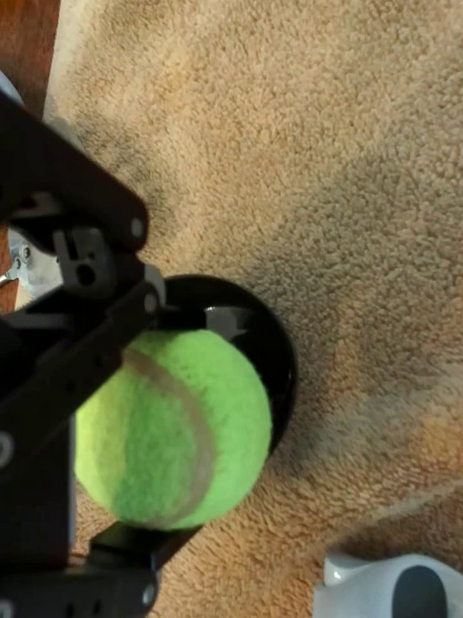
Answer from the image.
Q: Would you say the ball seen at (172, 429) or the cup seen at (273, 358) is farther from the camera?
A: cup
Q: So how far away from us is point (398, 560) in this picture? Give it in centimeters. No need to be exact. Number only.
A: 16
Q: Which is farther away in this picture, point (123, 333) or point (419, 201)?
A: point (419, 201)
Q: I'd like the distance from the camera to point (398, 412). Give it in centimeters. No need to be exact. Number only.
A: 18
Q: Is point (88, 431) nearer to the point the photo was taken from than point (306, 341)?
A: Yep.
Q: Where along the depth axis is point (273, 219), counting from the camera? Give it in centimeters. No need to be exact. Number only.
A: 20
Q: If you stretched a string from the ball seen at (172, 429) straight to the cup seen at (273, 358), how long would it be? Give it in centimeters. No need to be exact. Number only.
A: 6
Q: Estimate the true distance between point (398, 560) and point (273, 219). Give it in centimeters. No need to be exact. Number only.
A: 14
